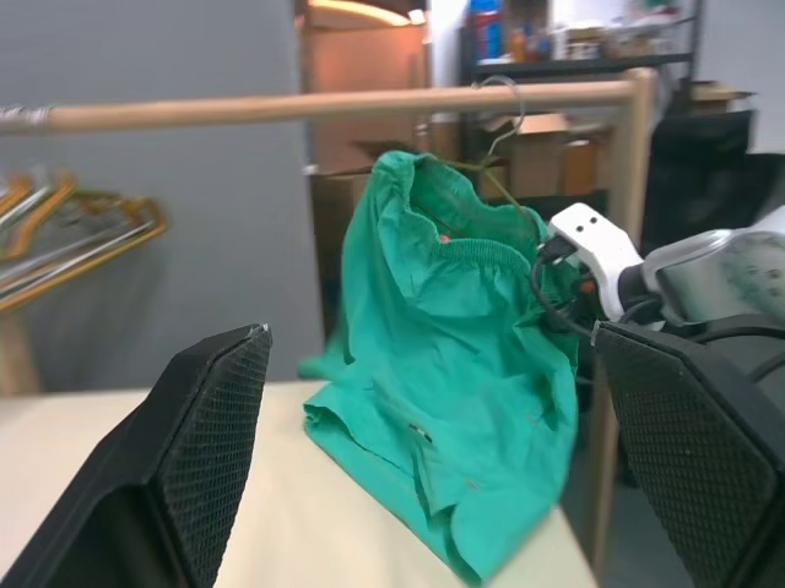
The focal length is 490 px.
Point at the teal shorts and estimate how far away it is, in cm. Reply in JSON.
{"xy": [453, 355], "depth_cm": 52.7}
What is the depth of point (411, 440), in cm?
43.5
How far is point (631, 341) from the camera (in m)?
0.090
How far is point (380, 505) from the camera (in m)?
0.375
